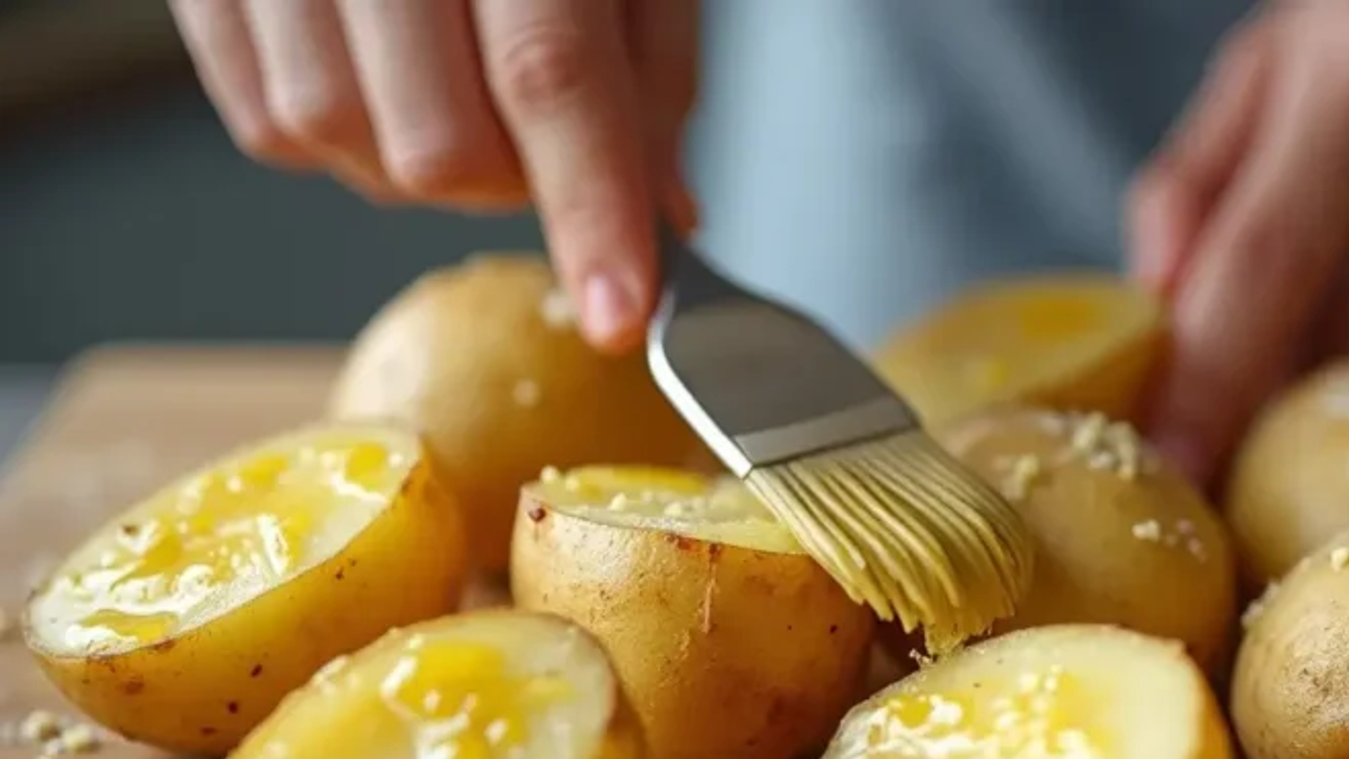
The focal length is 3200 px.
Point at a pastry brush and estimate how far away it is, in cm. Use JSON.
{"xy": [835, 454], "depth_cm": 46.2}
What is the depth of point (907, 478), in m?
0.456
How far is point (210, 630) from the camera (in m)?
0.438
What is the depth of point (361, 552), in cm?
44.8
